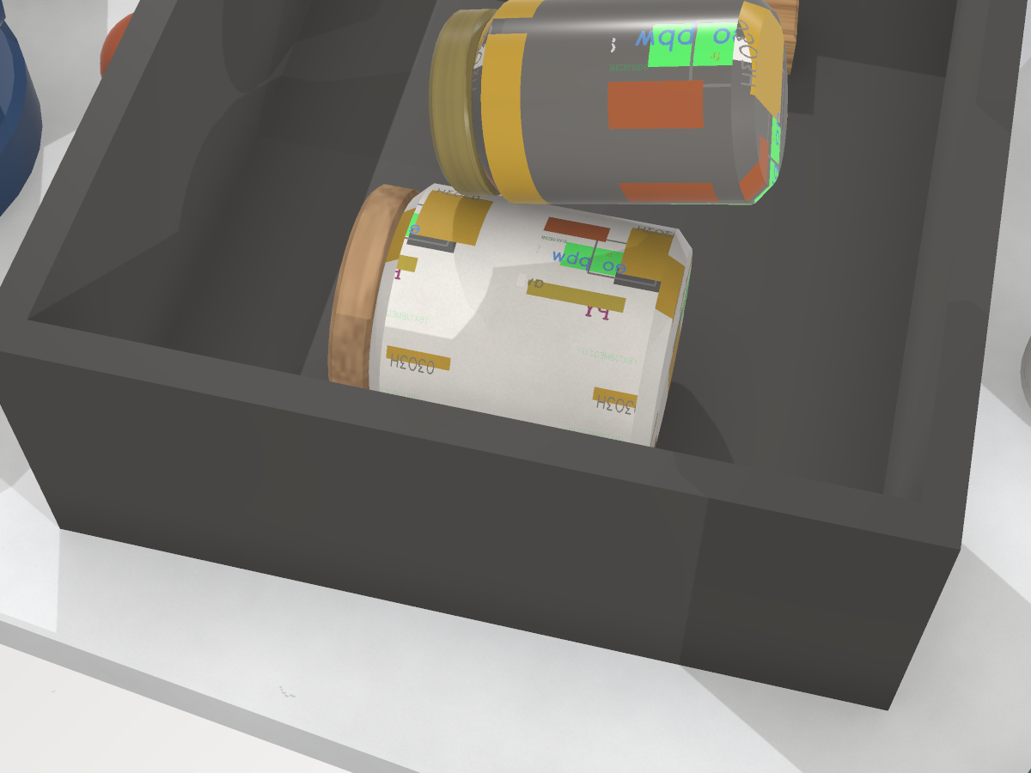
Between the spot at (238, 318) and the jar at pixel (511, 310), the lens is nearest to the jar at pixel (511, 310).
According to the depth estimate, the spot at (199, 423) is 54.7 centimeters from the camera.
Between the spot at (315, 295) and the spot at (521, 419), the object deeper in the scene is the spot at (315, 295).
